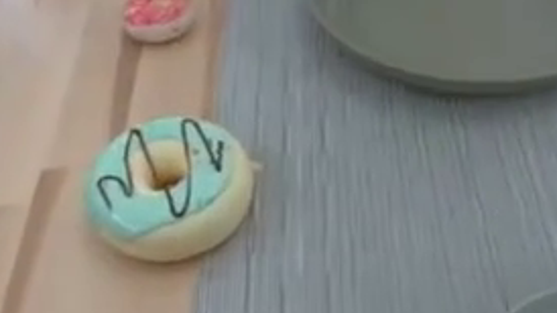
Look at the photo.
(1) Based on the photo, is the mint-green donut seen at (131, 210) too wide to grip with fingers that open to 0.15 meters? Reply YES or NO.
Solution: NO
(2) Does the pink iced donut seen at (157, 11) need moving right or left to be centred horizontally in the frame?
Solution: Right
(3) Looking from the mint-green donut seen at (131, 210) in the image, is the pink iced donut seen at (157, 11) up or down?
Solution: Up
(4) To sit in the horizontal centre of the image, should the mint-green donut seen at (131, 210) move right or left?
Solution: Right
